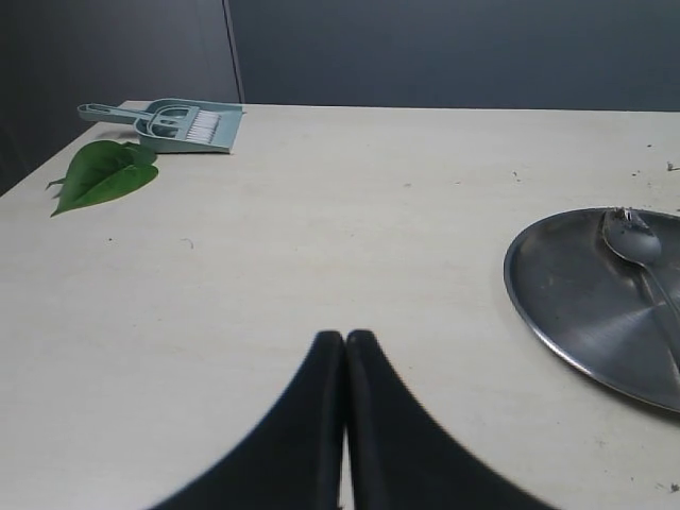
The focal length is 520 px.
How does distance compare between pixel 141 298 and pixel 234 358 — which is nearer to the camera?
pixel 234 358

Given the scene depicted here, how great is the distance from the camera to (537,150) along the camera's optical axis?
22.00 inches

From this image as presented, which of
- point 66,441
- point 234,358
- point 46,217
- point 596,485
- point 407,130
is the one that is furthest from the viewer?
point 407,130

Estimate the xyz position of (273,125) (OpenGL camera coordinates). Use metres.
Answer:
(-0.079, 0.129, -0.639)

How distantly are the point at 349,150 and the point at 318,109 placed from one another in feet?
0.405

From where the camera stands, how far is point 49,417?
0.311 meters

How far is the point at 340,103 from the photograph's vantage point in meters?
1.014

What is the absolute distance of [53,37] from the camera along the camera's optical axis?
106.8cm

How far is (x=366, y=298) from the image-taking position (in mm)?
384

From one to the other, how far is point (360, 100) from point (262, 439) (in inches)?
38.23

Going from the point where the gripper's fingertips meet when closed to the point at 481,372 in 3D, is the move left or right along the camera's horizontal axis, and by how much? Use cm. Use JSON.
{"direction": "right", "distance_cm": 8.8}

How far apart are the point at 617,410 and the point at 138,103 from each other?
2.135ft

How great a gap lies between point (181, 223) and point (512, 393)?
310 millimetres

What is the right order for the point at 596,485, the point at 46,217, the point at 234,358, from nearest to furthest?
the point at 596,485
the point at 234,358
the point at 46,217

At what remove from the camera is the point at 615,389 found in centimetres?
29.7

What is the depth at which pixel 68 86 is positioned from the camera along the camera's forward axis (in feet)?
3.713

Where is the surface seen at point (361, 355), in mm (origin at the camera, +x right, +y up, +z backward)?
(5, -24, -102)

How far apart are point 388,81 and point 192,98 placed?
1.350ft

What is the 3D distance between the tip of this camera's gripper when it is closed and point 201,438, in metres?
0.211

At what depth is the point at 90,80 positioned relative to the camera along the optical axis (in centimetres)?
111.0

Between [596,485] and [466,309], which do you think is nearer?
[596,485]

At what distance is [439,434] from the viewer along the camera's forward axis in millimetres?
77

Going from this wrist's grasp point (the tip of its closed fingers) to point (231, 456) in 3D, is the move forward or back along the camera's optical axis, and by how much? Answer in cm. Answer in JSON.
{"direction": "back", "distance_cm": 4.9}

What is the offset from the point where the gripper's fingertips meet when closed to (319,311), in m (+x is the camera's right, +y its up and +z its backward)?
(-0.015, -0.026, -0.255)

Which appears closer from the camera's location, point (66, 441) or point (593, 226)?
point (66, 441)

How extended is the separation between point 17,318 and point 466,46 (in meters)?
0.795

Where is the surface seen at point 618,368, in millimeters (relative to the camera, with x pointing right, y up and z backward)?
(171, -83, -321)
